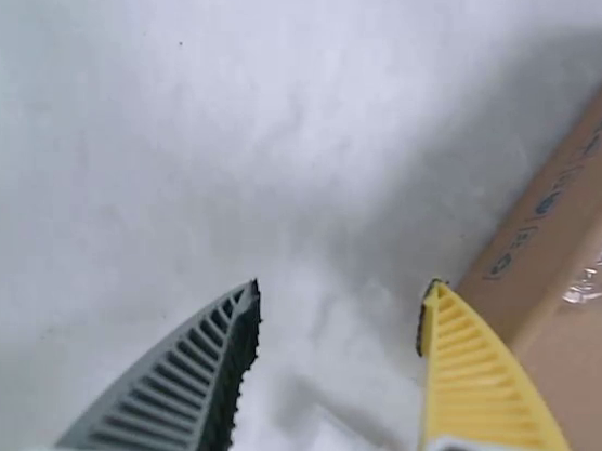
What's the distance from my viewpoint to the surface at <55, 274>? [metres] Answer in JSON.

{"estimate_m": 0.152}

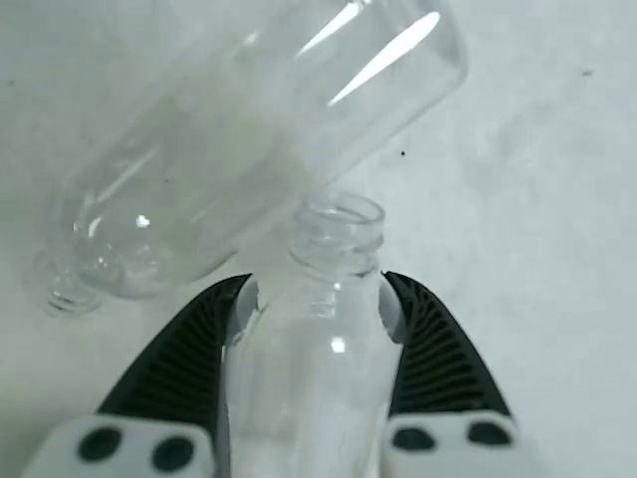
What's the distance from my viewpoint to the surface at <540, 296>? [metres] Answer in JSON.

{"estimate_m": 0.148}

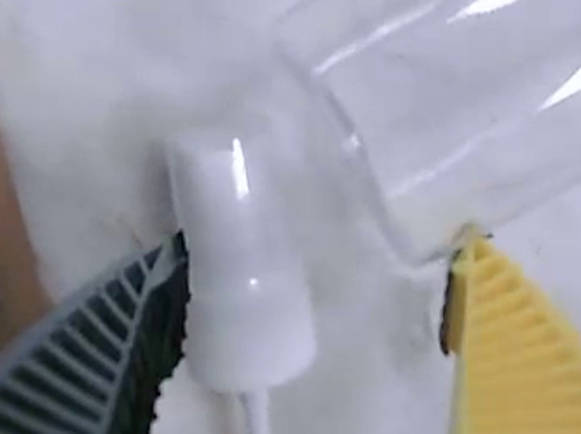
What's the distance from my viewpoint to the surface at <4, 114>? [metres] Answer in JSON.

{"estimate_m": 0.149}

